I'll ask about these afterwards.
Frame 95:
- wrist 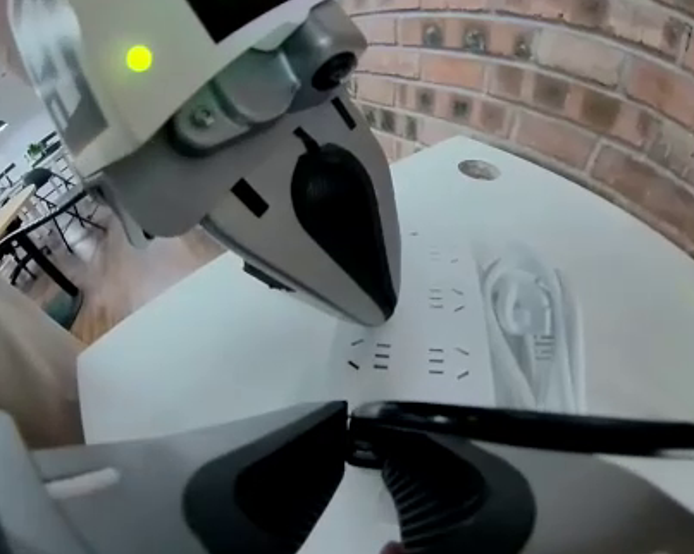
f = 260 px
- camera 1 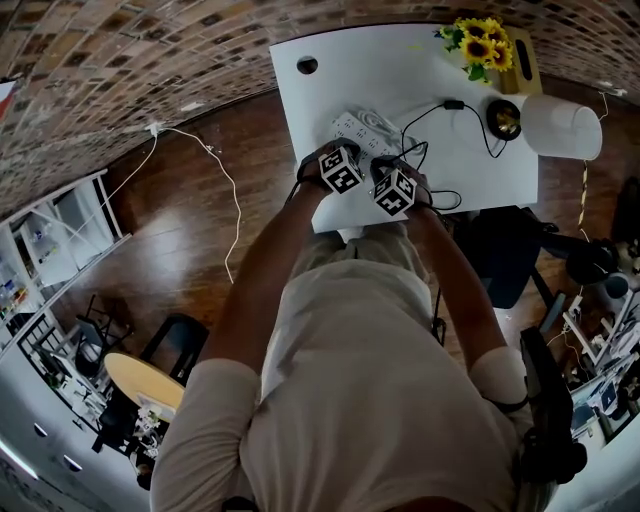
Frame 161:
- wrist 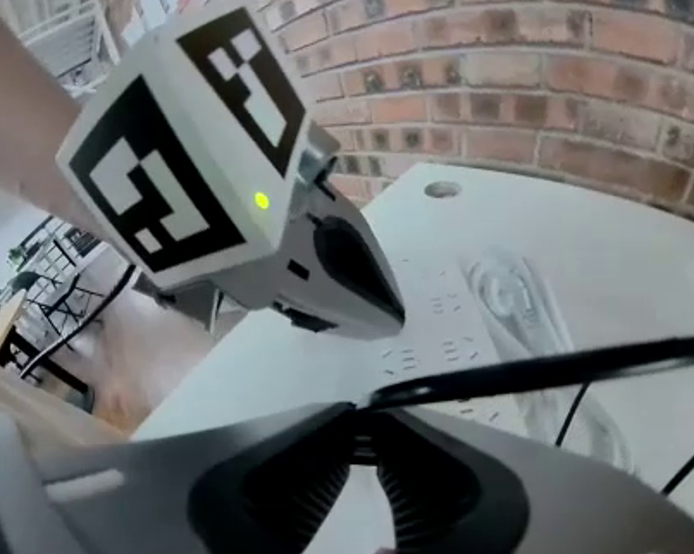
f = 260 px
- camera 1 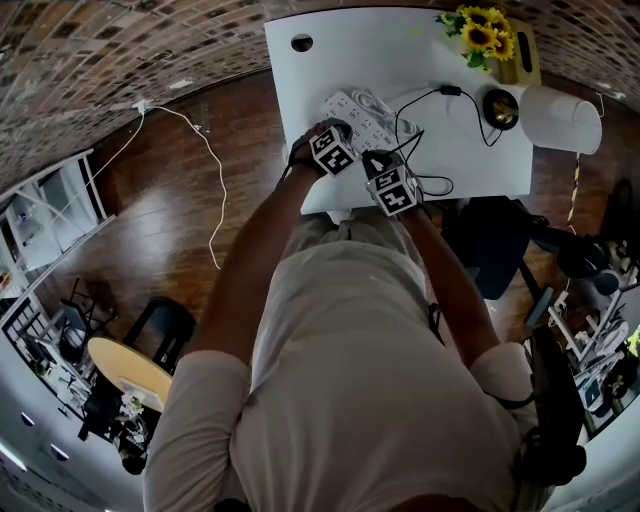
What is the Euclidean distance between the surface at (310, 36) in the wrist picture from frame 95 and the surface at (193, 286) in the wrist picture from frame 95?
222 mm

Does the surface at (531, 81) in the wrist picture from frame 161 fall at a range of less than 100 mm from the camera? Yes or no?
no

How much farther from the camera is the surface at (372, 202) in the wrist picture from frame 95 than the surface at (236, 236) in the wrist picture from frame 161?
61 mm

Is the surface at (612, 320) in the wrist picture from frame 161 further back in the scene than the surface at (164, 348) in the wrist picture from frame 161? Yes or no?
no

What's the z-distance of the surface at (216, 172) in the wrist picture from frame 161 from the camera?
59 mm

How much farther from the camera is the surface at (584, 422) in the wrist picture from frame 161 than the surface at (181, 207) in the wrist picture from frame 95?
39 mm

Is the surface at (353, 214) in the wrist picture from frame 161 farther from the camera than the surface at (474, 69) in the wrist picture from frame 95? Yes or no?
no

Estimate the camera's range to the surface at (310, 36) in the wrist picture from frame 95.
74 mm

